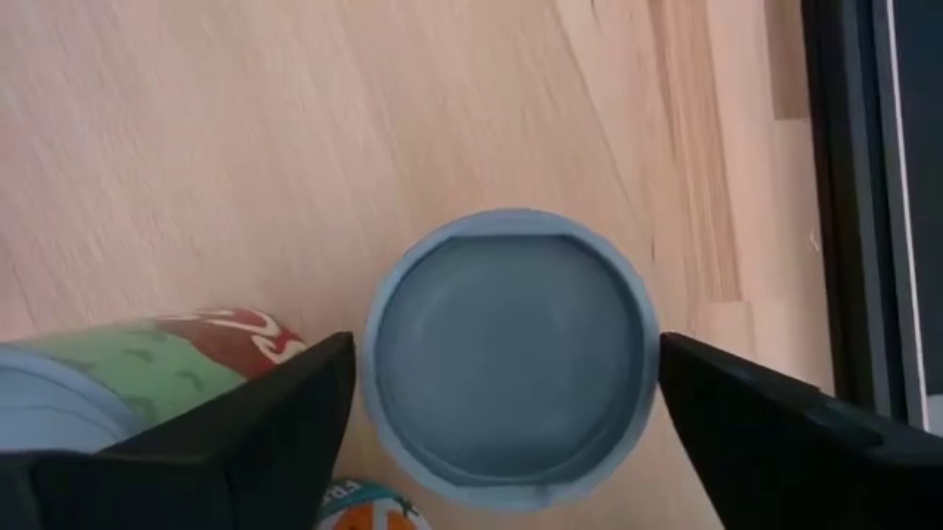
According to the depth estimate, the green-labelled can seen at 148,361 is 3.5 in from the camera.
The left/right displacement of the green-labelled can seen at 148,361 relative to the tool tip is 2.8 in left.
